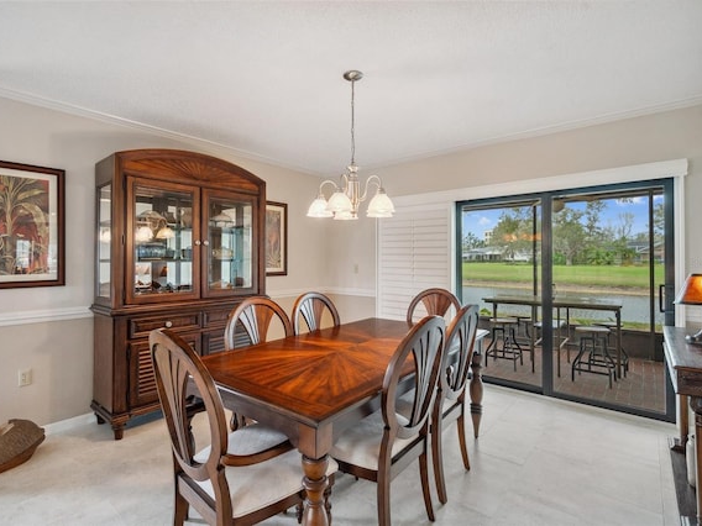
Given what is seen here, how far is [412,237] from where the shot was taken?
426 cm

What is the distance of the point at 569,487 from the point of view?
219 cm

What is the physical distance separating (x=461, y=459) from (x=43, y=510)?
7.87 ft

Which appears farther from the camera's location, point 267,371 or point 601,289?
point 601,289

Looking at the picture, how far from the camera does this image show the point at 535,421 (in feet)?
9.97

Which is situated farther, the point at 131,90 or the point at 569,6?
the point at 131,90

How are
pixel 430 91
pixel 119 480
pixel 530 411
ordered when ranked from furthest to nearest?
pixel 530 411
pixel 430 91
pixel 119 480

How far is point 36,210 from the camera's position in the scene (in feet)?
8.71

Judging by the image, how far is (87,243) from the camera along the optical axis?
2918 millimetres

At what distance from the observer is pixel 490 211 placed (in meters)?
3.85

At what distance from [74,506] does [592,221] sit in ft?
13.7

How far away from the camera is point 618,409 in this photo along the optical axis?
10.5ft

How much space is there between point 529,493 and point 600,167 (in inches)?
101

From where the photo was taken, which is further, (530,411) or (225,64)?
(530,411)

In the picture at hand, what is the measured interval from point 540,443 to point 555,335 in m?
1.16

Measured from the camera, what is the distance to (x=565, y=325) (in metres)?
3.48

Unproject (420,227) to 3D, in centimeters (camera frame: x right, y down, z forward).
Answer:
(77, -39, 420)

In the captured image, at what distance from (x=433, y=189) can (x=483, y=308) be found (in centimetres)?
137

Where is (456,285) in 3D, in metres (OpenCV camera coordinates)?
(1.11, 0.24, 4.00)

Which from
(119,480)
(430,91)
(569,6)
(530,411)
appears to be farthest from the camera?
(530,411)

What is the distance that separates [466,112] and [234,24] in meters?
1.88

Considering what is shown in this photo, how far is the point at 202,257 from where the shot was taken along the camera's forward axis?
3.19 metres

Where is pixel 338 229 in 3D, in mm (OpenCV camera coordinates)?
(-178, -453, 4981)
